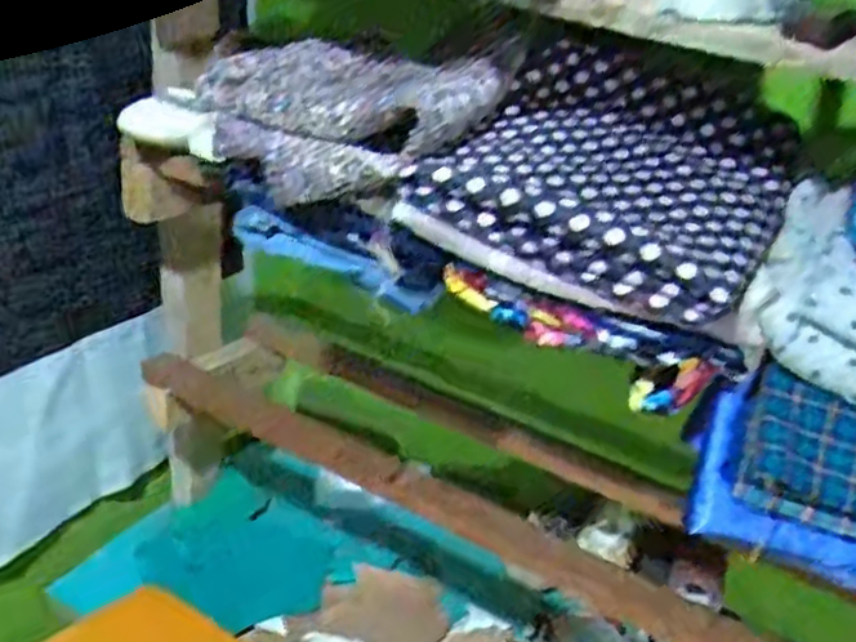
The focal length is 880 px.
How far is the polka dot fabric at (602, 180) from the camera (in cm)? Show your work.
Opposite edges: (421, 162), (741, 298)
Actual span ≈ 24.8 cm
Span in pixels = sqrt((741 - 421)^2 + (298 - 162)^2) = 348 px
Depth = focal length * actual span / span in pixels = 880 * 24.8 / 348 = 62.7 cm
